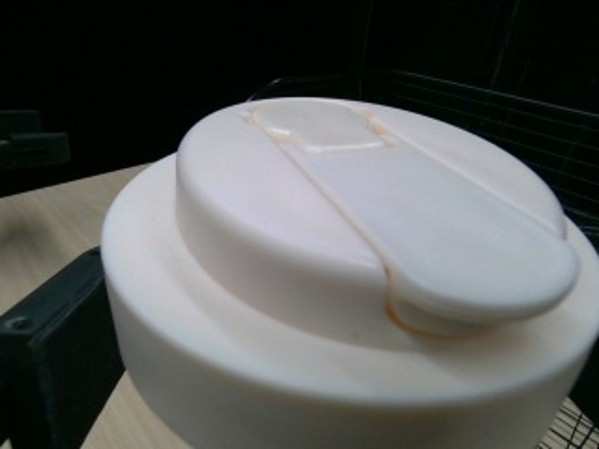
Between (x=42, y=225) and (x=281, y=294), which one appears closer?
(x=281, y=294)

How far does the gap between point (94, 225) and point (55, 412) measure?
399 millimetres

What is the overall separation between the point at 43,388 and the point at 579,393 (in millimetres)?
94

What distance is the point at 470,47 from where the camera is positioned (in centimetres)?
143.5

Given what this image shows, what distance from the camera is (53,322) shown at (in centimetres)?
6.2

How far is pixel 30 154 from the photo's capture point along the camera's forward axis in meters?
0.308

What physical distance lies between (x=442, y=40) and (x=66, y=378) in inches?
65.54

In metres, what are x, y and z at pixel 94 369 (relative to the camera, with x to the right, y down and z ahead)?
(-0.037, 0.026, 0.073)

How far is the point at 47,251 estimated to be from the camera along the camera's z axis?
0.373m

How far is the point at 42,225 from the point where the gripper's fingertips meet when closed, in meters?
0.403

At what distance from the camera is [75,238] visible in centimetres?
39.4

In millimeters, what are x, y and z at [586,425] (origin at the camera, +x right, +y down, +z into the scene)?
(178, 125, 256)

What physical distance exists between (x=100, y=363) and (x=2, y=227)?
41.9 centimetres

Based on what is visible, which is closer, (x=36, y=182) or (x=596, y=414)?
(x=596, y=414)

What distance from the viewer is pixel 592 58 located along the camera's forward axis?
4.347 feet

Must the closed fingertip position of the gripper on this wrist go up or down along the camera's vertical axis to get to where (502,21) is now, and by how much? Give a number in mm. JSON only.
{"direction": "up", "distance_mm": 716}

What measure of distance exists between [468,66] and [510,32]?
0.261m

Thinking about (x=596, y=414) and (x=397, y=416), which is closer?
(x=397, y=416)

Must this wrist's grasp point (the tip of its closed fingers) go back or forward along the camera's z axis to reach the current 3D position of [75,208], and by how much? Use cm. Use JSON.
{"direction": "forward", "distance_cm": 33.0}

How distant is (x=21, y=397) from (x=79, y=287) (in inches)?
0.74

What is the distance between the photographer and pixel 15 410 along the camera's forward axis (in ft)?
0.200

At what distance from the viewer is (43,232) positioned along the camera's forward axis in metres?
0.398

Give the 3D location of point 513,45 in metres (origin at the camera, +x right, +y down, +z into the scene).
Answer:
(0.824, -0.689, 1.579)

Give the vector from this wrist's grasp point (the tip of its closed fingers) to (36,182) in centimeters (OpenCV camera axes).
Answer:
(-65.2, -11.0, 86.4)

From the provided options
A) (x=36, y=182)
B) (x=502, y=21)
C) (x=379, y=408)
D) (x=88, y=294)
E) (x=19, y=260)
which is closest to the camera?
(x=379, y=408)

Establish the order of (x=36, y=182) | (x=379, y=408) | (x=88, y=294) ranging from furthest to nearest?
(x=36, y=182)
(x=88, y=294)
(x=379, y=408)

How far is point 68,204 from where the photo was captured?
449 mm
